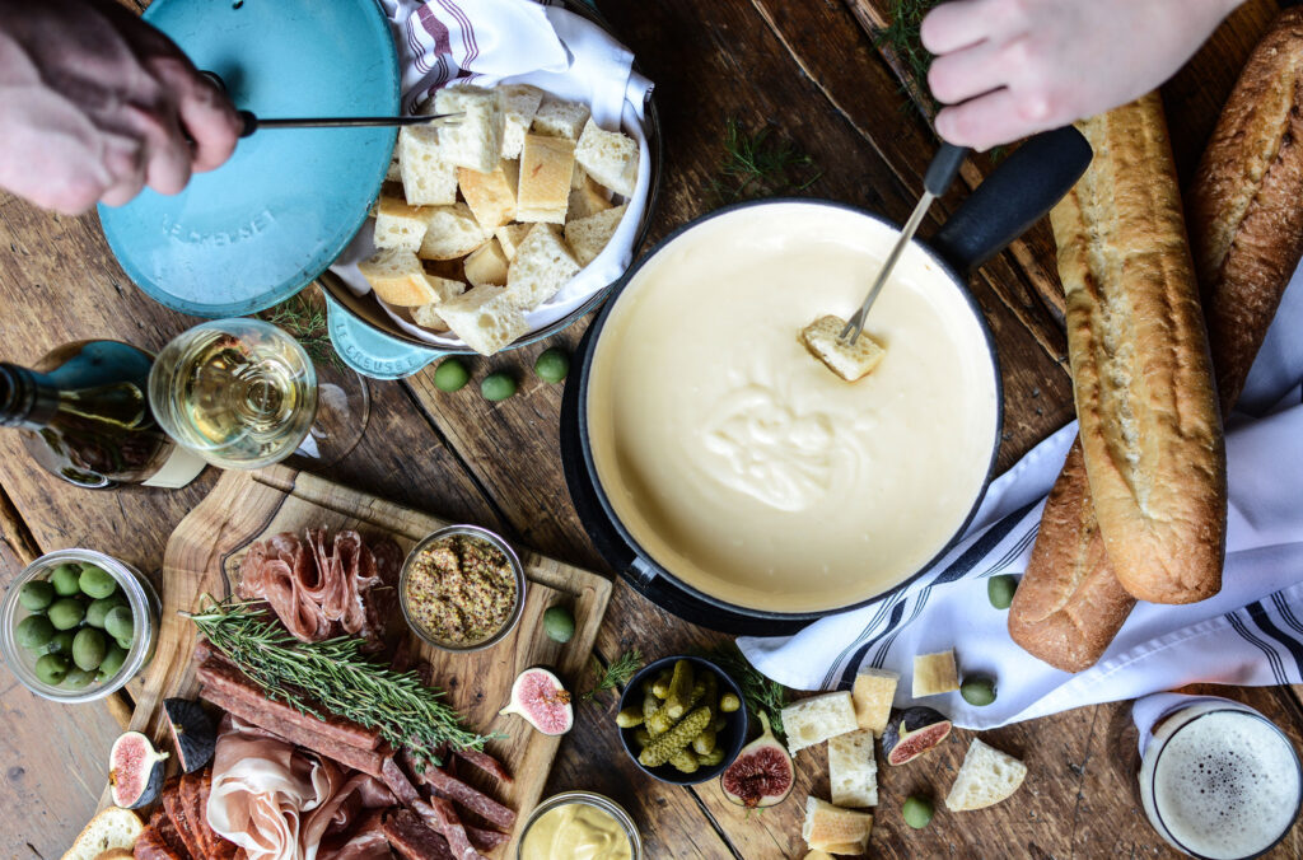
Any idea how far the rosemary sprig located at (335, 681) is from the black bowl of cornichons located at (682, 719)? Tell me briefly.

~21 cm

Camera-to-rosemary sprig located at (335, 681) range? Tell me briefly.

Looks like 67 cm.

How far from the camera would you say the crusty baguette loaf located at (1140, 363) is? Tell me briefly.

57 cm, roughly.

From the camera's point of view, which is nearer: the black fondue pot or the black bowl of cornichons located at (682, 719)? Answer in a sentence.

The black fondue pot is closer to the camera.

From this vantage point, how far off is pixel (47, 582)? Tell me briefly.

Estimated at 69 cm.

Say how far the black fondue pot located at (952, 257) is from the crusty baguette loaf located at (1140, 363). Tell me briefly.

Best guess: 12 cm.

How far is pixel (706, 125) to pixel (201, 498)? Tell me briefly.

Close to 39 cm.

